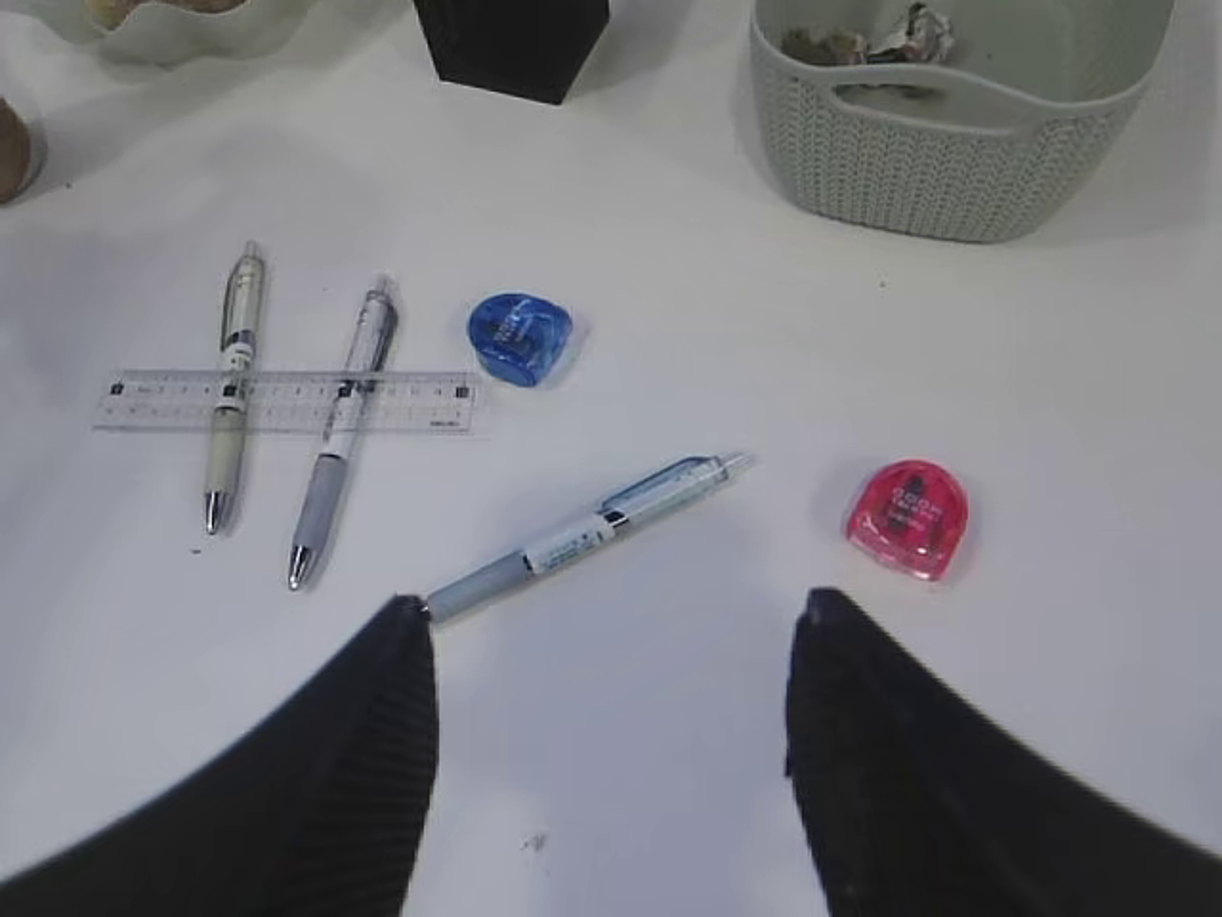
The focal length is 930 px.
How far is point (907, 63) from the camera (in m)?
0.430
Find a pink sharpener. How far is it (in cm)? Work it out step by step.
Location: (911, 518)
Edge pixels: (887, 563), (937, 464)
Span in the image = sqrt((937 - 887)^2 + (563 - 464)^2) = 111 px
Actual span: about 4.1 cm
Depth = focal length * actual span / span in the image = 930 * 4.1 / 111 = 34.4 cm
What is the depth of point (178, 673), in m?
0.349
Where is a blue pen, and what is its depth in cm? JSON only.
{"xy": [583, 541], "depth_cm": 35.0}
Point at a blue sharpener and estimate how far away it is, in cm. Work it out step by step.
Location: (518, 339)
Edge pixels: (466, 323), (563, 352)
Span in the image = sqrt((563 - 466)^2 + (352 - 323)^2) = 101 px
Actual span: about 4.3 cm
Depth = focal length * actual span / span in the image = 930 * 4.3 / 101 = 39.6 cm
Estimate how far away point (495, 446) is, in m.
0.384
